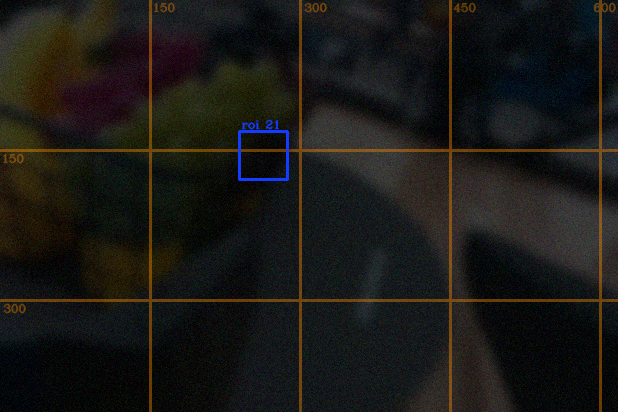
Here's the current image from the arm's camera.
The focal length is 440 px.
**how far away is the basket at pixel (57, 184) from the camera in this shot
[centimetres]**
23

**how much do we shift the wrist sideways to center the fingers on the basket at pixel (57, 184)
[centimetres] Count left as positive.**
15

